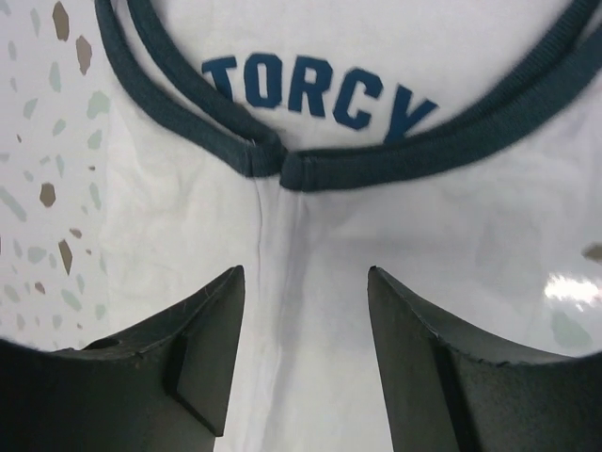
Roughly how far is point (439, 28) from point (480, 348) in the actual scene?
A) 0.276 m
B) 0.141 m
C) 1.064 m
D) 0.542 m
B
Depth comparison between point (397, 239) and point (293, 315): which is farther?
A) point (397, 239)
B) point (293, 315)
B
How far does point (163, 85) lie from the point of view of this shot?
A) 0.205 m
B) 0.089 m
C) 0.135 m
A
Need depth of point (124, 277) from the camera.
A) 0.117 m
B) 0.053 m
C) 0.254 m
C
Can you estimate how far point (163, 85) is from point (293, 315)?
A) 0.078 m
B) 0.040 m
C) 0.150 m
C
